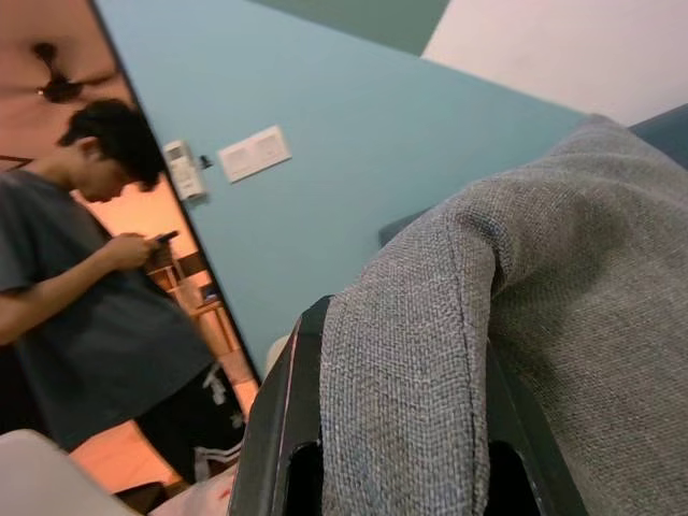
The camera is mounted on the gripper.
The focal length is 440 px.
**Tell me: the spot at pixel column 187, row 320 or the spot at pixel column 629, row 355, which is nearer the camera? Format: JSON**
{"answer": "spot at pixel column 629, row 355"}

**Judge whether the spot at pixel column 92, row 345 lies more than 15 inches away from the camera. Format: JSON**
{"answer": true}

**Looking at this photo, what's the depth of the spot at pixel column 639, row 215? Report lengths in inches. Format: JSON**
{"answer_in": 4.7}

**Roughly how far is the spot at pixel column 187, row 320 from the spot at pixel column 639, row 215 in the actual scene? Report lengths in inches. Format: JSON**
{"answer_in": 42.1}

